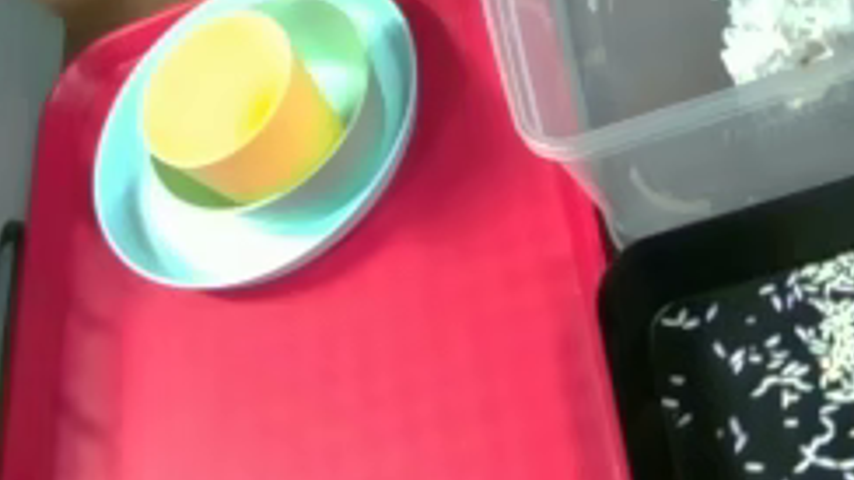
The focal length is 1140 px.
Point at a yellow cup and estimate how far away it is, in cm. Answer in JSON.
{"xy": [236, 117], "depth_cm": 47.3}
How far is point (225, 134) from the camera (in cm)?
47.1
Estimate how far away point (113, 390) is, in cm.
53.6
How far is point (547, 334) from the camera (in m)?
0.462
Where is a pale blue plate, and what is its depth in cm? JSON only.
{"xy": [190, 247], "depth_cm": 55.6}
